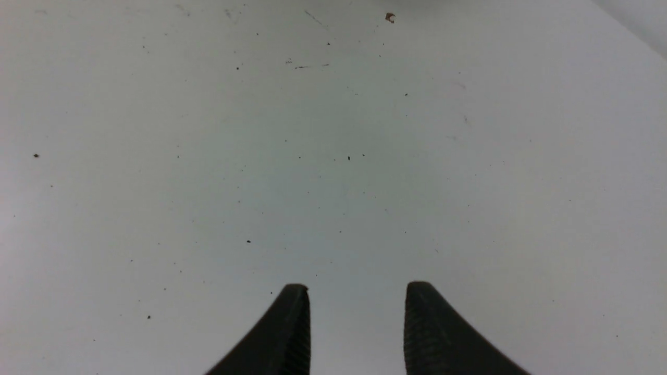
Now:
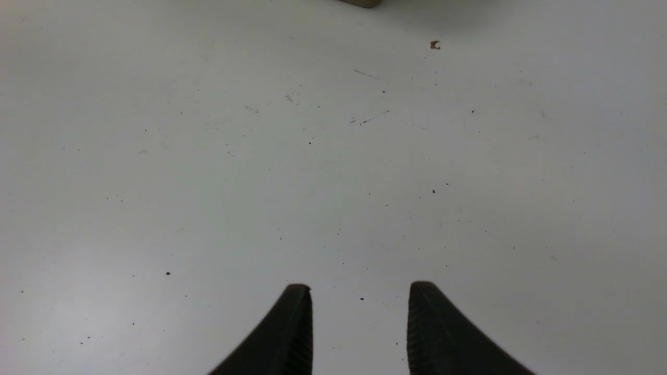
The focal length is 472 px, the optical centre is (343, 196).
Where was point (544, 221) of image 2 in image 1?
[439, 214]
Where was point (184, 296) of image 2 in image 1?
[52, 188]
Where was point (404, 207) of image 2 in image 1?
[317, 164]
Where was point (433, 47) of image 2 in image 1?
[388, 19]
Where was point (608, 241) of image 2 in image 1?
[487, 247]
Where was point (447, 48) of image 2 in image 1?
[399, 24]
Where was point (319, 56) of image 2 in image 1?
out of view
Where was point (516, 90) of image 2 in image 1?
[449, 88]
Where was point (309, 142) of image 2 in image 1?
[238, 69]
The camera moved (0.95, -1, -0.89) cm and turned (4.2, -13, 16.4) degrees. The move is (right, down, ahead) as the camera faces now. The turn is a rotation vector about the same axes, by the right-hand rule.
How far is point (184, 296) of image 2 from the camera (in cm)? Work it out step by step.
Match in image 1: (52, 188)
Lens distortion: small
Without the rotation = (52, 188) rotated by (-4.2, 13, -16.4) degrees = (194, 282)
Shift in y = 282 − 296 = -14 px
Pixels from centre = 282 − 196 = 86 px
Depth = (focal length × move down − pixels from centre × move ahead) / shift = (472 × (-1) − 86 × (-0.89)) / (-14) = (-472 − (-76.54)) / (-14) = -395.46 / (-14) = 28.2 cm
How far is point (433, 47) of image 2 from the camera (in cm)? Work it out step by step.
Match in image 1: (388, 19)
Lens distortion: small
Without the rotation = (388, 19) rotated by (-4.2, 13, -16.4) degrees = (447, 31)
Shift in y = 31 − 47 = -16 px
Pixels from centre = 31 − 196 = -165 px
Depth = (focal length × move down − pixels from centre × move ahead) / shift = (472 × (-1) − (-165) × (-0.89)) / (-16) = (-472 − 146.85) / (-16) = -618.85 / (-16) = 38.7 cm
